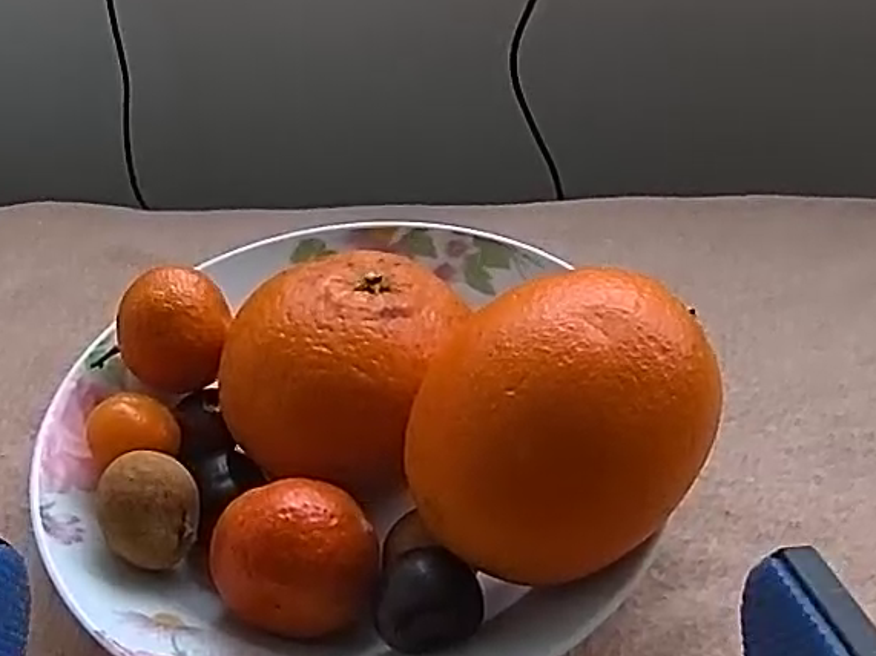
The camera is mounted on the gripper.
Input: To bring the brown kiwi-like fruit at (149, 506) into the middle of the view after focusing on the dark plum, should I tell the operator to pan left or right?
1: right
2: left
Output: 2
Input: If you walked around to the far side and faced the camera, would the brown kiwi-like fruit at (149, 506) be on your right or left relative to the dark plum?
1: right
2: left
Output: 1
